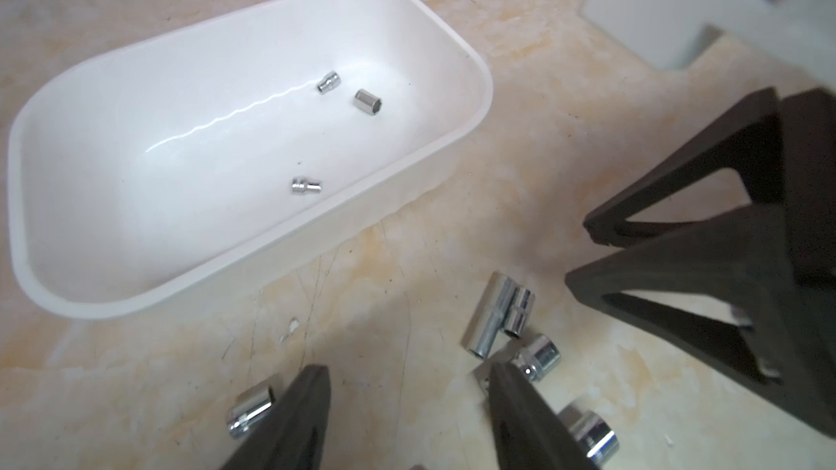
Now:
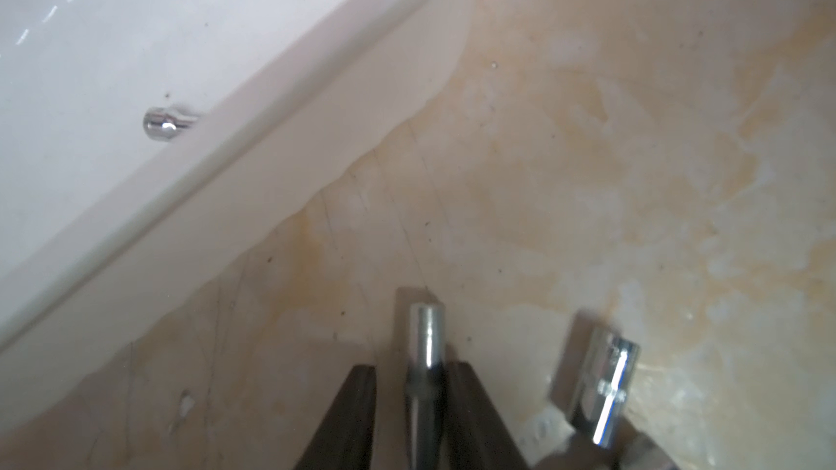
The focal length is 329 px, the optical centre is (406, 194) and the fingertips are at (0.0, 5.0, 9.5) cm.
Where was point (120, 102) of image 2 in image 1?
[267, 163]
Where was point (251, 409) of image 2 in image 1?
[334, 328]
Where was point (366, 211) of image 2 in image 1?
[405, 232]
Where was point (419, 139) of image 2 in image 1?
[434, 201]
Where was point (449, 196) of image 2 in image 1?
[448, 229]
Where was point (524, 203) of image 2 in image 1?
[483, 235]
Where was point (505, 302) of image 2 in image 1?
[473, 279]
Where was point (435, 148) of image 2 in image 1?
[441, 206]
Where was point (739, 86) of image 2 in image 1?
[576, 197]
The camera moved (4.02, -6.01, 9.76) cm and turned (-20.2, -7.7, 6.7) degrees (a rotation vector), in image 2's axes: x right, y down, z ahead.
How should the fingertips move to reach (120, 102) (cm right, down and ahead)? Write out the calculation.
Match in image 1: (267, 163)
Lens distortion: small
With the camera's turn undone = (267, 163) rotated by (20.2, 7.7, -6.7) degrees = (297, 57)
Shift in x = 297 - 120 = 177 px
Pixels from centre = 297 - 406 = -109 px
Depth = (focal length × move right - pixels from centre × move ahead) / shift = (329 × 4.02 - (-109) × 9.76) / 177 = (1322.58 - (-1063.84)) / 177 = 2386.42 / 177 = 13.5 cm
Right of the camera ≈ -11.8 cm
Down from the camera ≈ -3.5 cm
From the fingertips = (right, down, depth) - fingertips = (-11.8, -3.5, 13.5) - (0.0, 5.0, 9.5) = (-11.8, -8.5, 4.0) cm
Is that point where the fingertips would close? no
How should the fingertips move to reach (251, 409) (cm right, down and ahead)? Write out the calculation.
Match in image 1: (334, 328)
Lens distortion: small
With the camera's turn undone = (334, 328) rotated by (20.2, 7.7, -6.7) degrees = (391, 208)
Shift in y = 208 - 409 = -201 px
Pixels from centre = 208 - 194 = 14 px
Depth = (focal length × move down - pixels from centre × move ahead) / shift = (329 × (-6.01) - 14 × 9.76) / (-201) = (-1977.29 - 136.64) / (-201) = -2113.93 / (-201) = 10.5 cm
Right of the camera ≈ -5.0 cm
Down from the camera ≈ 6.5 cm
From the fingertips = (right, down, depth) - fingertips = (-5.0, 6.5, 10.5) - (0.0, 5.0, 9.5) = (-5.0, 1.5, 1.0) cm
Is that point where the fingertips would close? no
